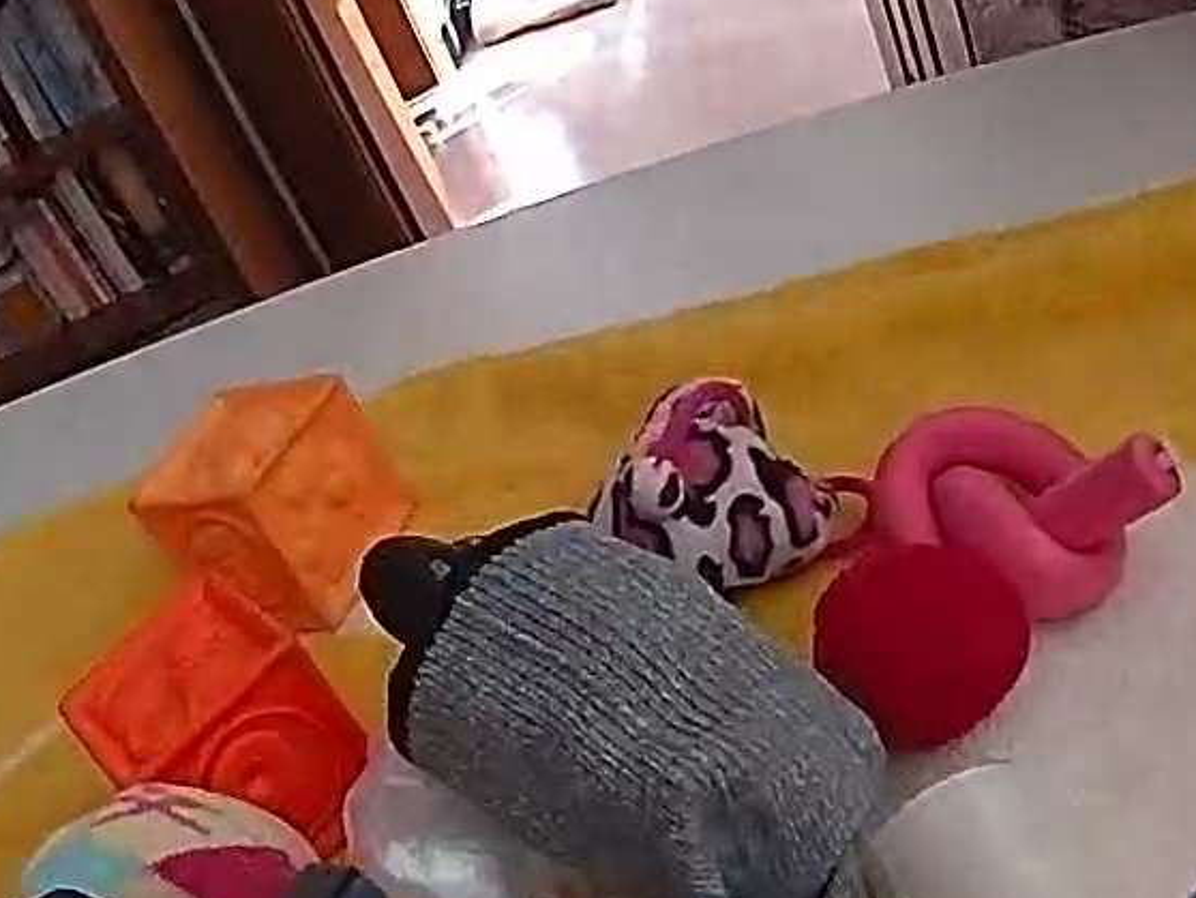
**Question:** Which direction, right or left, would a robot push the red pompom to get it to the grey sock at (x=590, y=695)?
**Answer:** left

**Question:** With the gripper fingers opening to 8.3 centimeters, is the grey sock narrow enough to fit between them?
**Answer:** yes

